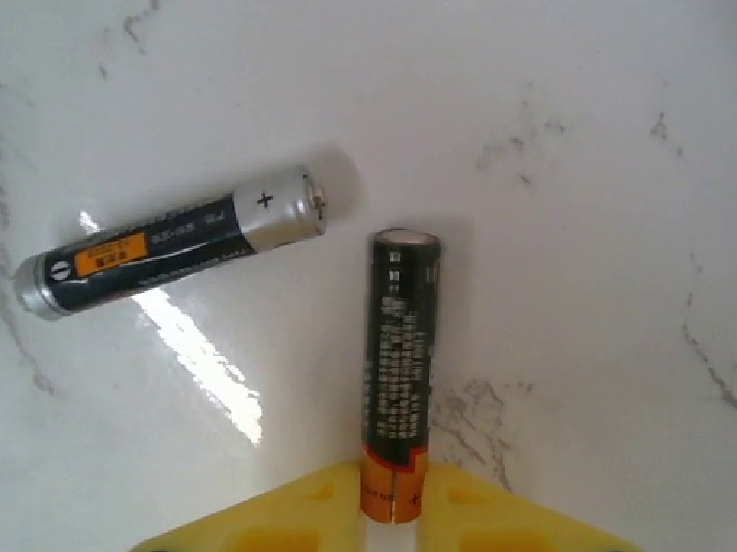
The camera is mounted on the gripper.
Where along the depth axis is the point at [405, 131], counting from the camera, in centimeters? Close to 7.8 cm.
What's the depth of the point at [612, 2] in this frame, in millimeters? I'd estimate 72 mm.
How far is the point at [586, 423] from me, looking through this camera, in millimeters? Looks like 89 mm.
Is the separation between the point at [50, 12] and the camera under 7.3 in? Yes.
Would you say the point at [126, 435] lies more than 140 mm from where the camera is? No.
